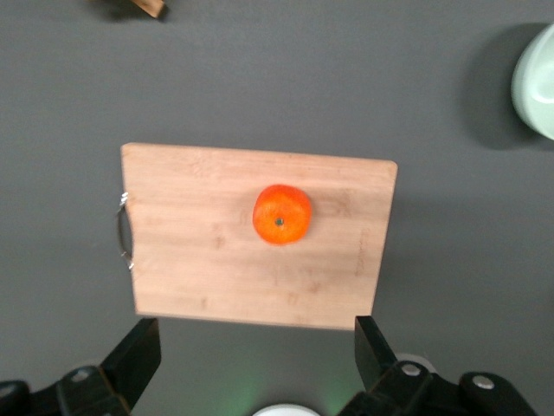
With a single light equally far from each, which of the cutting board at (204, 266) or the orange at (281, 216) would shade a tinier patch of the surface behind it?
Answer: the orange
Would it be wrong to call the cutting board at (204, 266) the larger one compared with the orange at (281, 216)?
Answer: no
